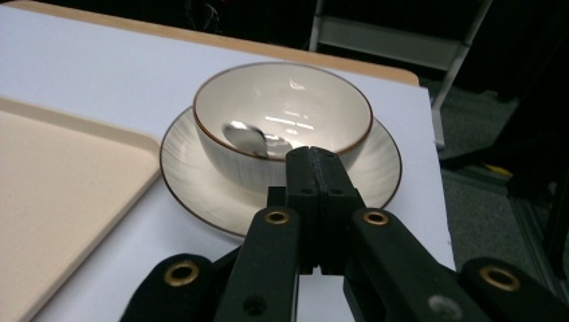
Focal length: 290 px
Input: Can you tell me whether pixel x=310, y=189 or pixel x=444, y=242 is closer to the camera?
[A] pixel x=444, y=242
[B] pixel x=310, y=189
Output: B
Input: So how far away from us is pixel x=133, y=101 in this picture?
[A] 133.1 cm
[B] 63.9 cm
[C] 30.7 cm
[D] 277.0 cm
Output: C
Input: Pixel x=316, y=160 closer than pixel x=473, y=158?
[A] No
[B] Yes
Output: B
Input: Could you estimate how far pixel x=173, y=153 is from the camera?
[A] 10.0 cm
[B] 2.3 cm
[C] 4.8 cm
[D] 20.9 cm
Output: D
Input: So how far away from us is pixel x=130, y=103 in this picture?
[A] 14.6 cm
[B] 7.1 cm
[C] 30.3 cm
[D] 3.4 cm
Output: C
